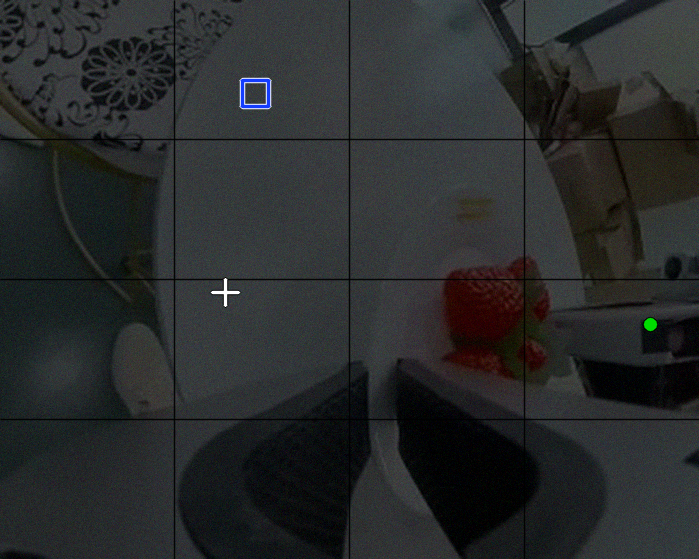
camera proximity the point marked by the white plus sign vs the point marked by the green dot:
point marked by the white plus sign
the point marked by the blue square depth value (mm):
133
